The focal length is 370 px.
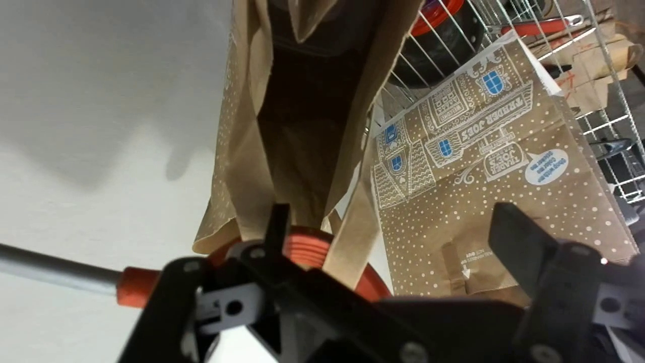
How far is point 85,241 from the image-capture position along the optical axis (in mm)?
370

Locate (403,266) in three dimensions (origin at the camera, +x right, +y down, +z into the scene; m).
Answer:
(0.120, 0.129, 0.571)

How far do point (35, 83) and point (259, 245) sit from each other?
387 mm

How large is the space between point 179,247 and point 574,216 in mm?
477

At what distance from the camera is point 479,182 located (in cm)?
53.5

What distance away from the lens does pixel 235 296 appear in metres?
0.113

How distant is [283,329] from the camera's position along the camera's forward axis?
0.098m

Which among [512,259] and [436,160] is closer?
[512,259]

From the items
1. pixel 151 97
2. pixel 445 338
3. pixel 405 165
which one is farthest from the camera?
pixel 405 165

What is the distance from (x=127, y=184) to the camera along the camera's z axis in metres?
0.423

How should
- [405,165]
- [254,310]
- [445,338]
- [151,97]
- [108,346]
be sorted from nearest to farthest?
[445,338]
[254,310]
[108,346]
[151,97]
[405,165]

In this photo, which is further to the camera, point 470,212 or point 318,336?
point 470,212

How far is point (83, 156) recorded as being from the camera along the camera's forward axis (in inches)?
15.39

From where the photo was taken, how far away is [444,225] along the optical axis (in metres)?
0.547

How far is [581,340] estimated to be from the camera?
7.2cm

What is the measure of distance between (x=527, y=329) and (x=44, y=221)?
40.6 centimetres

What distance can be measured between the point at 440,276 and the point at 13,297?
0.479 meters

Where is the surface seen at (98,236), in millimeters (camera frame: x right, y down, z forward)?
(-234, 55, 382)

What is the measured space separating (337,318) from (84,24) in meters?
0.507

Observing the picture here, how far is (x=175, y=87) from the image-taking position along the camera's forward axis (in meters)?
0.533

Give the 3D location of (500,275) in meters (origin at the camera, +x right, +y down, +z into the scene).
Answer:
(0.221, 0.117, 0.467)

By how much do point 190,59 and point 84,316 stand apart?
15.38 inches

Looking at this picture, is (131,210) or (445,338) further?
(131,210)
